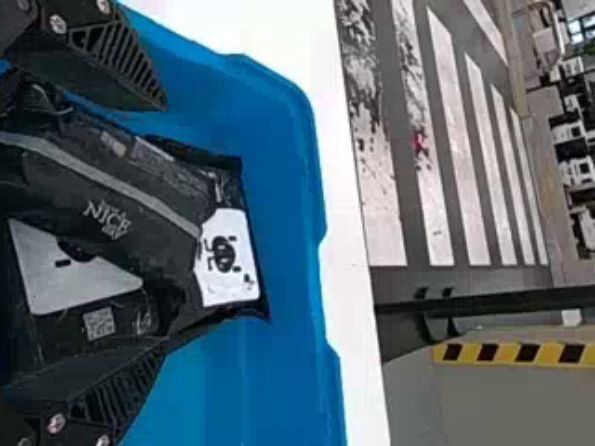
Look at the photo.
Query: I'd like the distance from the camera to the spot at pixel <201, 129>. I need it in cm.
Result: roughly 32.0 cm
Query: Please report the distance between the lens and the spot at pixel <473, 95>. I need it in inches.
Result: roughly 150.6 in
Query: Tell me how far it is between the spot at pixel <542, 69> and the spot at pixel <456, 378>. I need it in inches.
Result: roughly 202.0 in
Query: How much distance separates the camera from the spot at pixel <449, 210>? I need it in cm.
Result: roughly 281.4 cm
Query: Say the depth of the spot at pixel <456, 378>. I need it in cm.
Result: roughly 209.9 cm
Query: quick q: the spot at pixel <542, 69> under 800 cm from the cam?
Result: yep
